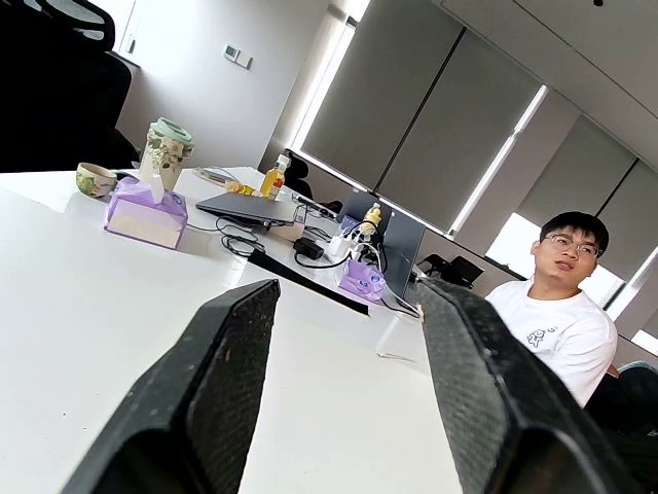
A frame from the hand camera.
<question>Next: the spot at 123,201 or the spot at 58,273, which is closer to the camera? Reply in plain English.</question>
<answer>The spot at 58,273, by the look of it.</answer>
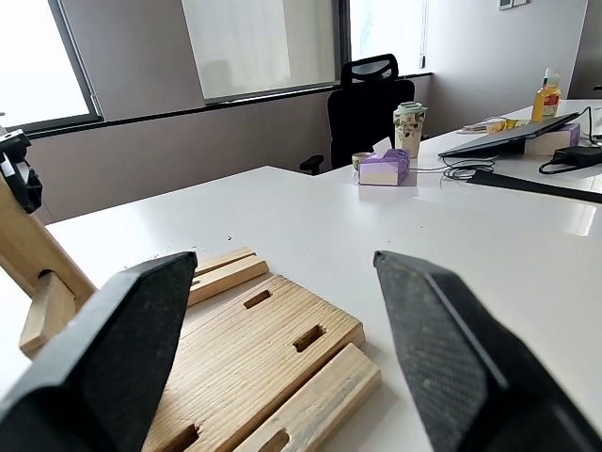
<question>Next: the spot at 420,178 or the board at pixel 268,343, which is closer to the camera? Reply in plain English.</question>
<answer>The board at pixel 268,343, by the look of it.</answer>
